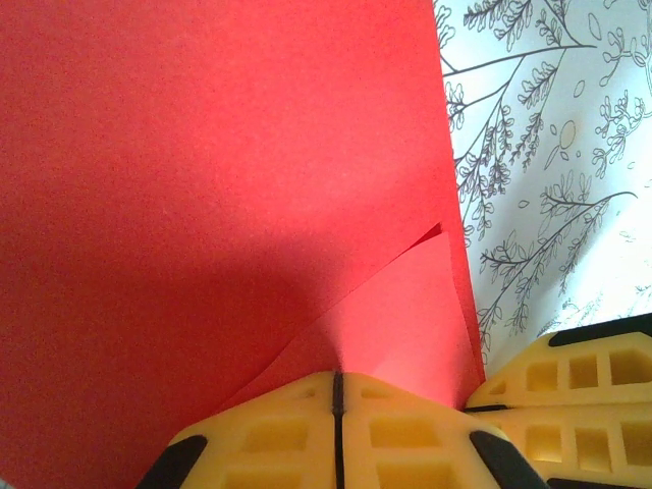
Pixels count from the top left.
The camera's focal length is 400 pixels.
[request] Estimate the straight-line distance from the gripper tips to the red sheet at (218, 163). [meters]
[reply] 0.059 meters.
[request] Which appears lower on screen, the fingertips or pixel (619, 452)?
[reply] Pixel (619, 452).
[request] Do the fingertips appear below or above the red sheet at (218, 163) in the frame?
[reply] Below.
